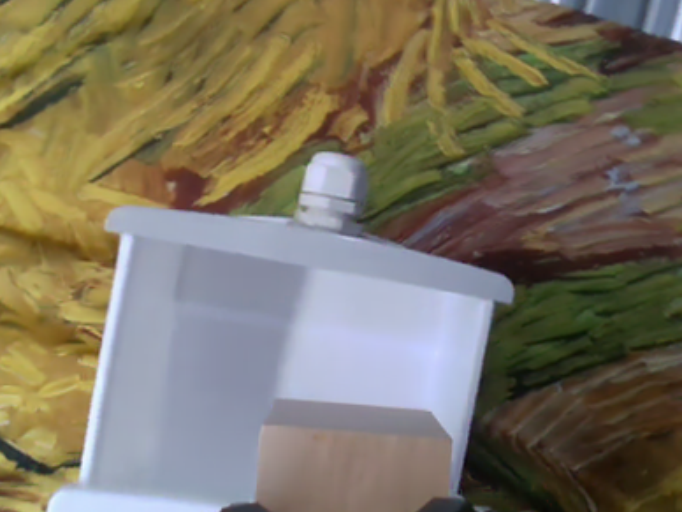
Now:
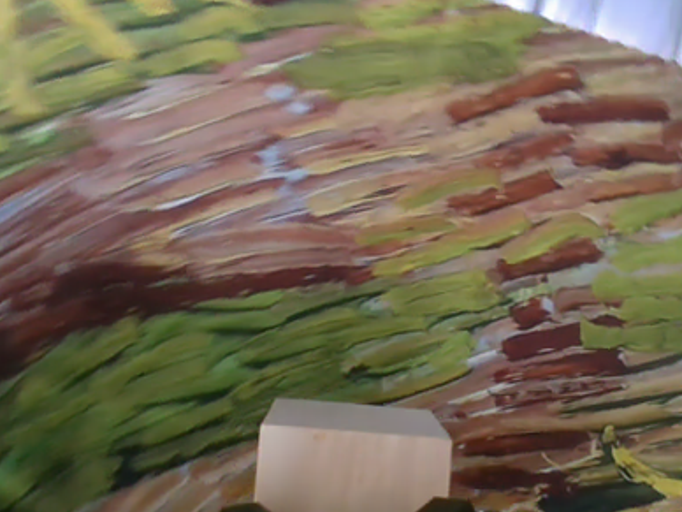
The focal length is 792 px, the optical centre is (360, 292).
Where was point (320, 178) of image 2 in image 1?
[648, 187]
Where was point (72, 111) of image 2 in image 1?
[482, 152]
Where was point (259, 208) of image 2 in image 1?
[607, 209]
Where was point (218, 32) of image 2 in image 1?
[577, 94]
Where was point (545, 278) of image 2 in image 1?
out of view
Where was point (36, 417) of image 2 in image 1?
hidden
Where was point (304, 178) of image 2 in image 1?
[637, 188]
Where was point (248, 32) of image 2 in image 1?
[597, 93]
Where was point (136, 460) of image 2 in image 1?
[525, 378]
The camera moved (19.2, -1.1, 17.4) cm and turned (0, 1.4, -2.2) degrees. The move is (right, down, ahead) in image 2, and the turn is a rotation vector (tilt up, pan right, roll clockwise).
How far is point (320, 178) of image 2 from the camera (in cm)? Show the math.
Match in image 1: (648, 187)
Lens distortion: small
Corrected for the turn = (648, 187) rotated by (0, -1.4, 2.2) degrees = (630, 199)
Parallax in x = 630 - 320 = 310 px
Pixels from centre = 630 - 360 = 270 px
Depth = (focal length · move right - pixels from centre · move ahead) / parallax = (792 · 19.2 - 270 · 17.4) / 310 = (15206.4 - 4698) / 310 = 10508.4 / 310 = 33.9 cm
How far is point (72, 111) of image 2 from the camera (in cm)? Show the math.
Match in image 1: (482, 152)
Lens distortion: small
Corrected for the turn = (482, 152) rotated by (0, -1.4, 2.2) degrees = (468, 157)
Parallax in x = 468 - 72 = 396 px
Pixels from centre = 468 - 360 = 108 px
Depth = (focal length · move right - pixels from centre · move ahead) / parallax = (792 · 19.2 - 108 · 17.4) / 396 = (15206.4 - 1879.2) / 396 = 13327.2 / 396 = 33.7 cm
